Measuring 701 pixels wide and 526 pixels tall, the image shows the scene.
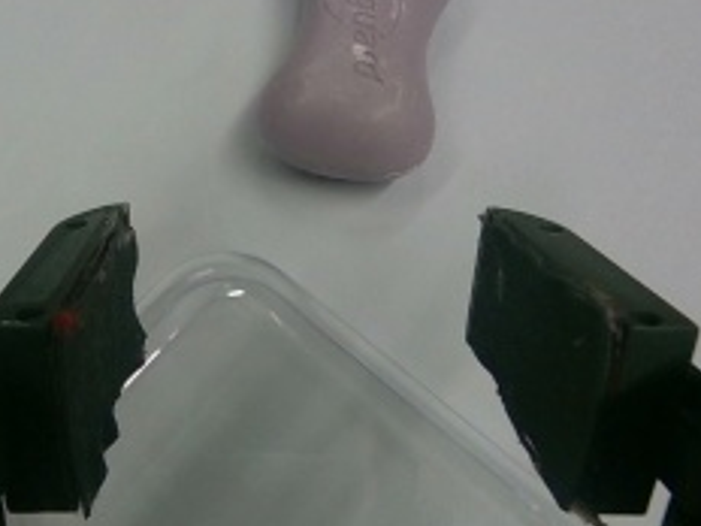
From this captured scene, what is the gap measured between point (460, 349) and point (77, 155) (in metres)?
0.13

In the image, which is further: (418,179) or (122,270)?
(418,179)

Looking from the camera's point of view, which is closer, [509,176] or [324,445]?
[324,445]

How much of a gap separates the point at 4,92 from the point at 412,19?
0.14m

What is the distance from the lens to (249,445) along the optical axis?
17.4 cm

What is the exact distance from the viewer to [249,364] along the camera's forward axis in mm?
181

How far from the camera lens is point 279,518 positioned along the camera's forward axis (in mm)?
169

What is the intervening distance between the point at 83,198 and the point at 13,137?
0.113 feet

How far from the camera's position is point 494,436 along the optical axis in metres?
0.18

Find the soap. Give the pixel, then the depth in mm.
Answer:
[361, 43], 184 mm

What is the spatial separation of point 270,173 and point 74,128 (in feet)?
0.22

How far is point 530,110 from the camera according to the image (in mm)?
219

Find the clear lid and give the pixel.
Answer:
(285,464)

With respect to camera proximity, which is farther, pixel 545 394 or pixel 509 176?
pixel 509 176

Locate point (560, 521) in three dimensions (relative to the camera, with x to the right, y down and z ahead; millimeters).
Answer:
(51, 64, 176)

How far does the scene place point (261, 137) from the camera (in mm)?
189

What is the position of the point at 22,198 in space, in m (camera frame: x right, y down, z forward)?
(-0.103, -0.020, 0.191)

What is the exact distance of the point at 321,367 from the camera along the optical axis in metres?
0.18

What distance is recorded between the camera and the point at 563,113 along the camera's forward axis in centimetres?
21.9
